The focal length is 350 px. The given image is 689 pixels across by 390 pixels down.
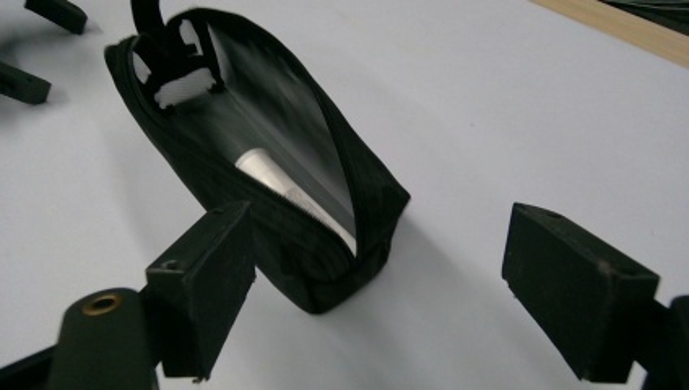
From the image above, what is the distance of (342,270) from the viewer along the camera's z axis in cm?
15.3

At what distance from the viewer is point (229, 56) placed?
23.9 cm

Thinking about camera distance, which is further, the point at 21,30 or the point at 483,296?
the point at 21,30

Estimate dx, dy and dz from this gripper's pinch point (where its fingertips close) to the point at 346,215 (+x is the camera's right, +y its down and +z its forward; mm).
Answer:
(-7, 6, 97)

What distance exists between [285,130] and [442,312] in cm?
14.8

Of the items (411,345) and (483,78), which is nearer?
(411,345)

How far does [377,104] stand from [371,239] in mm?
143

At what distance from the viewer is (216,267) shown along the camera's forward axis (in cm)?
7.6

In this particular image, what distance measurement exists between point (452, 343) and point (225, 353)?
0.110 metres

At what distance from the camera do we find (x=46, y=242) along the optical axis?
20.5 cm

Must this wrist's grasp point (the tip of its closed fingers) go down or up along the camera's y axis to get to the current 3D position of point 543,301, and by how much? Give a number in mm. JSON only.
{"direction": "down", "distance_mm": 19}

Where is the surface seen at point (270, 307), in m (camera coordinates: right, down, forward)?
(-0.038, 0.059, 0.182)

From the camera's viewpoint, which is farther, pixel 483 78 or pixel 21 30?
pixel 21 30

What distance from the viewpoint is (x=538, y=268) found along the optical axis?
0.281 feet

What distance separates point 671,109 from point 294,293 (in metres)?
0.298

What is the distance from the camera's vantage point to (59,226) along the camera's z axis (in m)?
0.211

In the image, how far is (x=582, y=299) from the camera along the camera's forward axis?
0.236 ft

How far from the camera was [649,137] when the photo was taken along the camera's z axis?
0.242 metres

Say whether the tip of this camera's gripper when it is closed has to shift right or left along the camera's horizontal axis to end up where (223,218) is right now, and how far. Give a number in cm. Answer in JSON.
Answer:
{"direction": "left", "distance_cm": 3.9}

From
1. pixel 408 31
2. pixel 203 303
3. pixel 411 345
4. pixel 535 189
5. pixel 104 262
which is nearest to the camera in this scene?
pixel 203 303

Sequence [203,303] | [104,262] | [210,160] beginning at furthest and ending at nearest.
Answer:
[104,262], [210,160], [203,303]

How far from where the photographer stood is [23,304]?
0.185 metres

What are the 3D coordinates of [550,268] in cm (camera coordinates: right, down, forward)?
(4.8, 1.7, 8.2)

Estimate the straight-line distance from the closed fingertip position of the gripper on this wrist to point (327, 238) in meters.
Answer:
0.033

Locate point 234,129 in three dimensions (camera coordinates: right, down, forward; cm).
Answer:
(-7.7, -4.6, 25.0)

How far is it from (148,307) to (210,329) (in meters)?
0.013

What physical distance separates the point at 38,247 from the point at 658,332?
27.3cm
